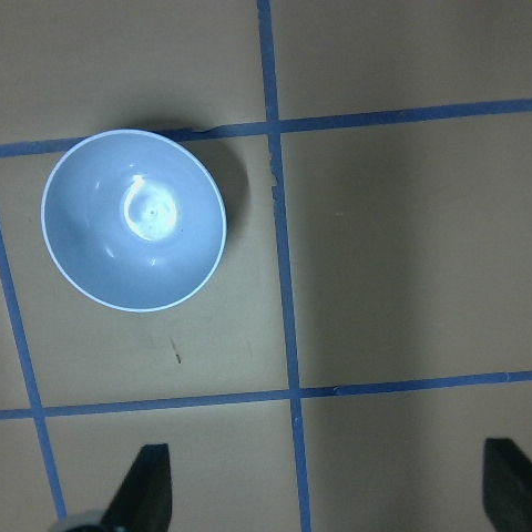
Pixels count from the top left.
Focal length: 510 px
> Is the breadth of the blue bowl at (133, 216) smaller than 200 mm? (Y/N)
Y
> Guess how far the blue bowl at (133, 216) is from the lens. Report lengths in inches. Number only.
16.8
